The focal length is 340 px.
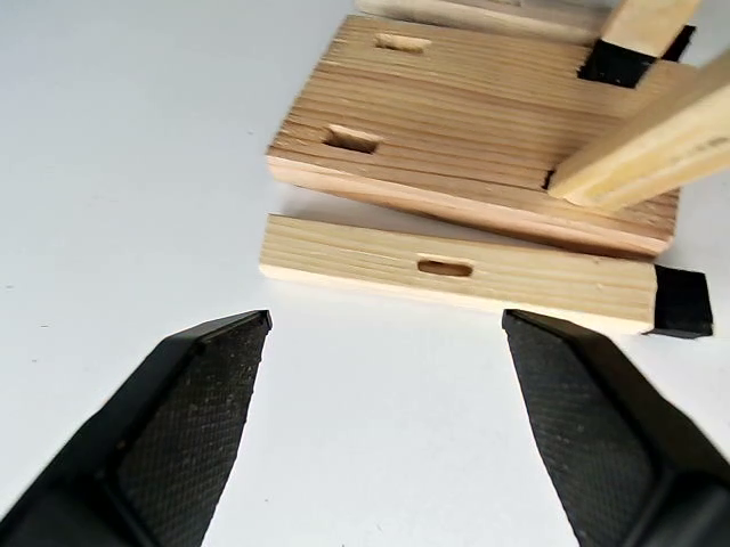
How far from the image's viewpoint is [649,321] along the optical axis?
170mm

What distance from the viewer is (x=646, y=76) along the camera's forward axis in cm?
21.0

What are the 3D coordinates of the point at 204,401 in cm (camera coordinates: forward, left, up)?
(6.7, 3.3, -2.0)

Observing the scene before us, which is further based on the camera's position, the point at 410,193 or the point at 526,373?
the point at 410,193

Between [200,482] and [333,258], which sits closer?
[200,482]

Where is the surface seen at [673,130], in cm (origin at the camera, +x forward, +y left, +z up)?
(11.9, -10.4, 5.8)

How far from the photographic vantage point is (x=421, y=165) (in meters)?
0.204

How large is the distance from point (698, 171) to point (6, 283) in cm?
39.3

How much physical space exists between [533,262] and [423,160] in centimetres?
8.6

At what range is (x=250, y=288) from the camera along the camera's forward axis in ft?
0.706

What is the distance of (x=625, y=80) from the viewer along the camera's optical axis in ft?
0.682

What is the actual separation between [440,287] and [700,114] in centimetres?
11.5

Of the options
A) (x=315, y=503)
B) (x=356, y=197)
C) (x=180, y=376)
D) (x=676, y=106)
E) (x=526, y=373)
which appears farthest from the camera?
(x=356, y=197)

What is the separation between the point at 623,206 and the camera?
17.6 cm

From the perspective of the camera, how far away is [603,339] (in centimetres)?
6.7

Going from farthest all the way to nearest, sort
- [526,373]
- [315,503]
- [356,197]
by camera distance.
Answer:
1. [356,197]
2. [315,503]
3. [526,373]

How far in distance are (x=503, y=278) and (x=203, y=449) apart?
6.22 inches

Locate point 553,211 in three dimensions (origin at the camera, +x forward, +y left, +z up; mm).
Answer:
(187, -96, 46)

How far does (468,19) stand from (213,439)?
0.298 meters

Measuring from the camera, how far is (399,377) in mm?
188

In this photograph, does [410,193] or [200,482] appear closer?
[200,482]

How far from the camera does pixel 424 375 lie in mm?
187

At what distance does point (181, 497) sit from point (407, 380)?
0.138 meters
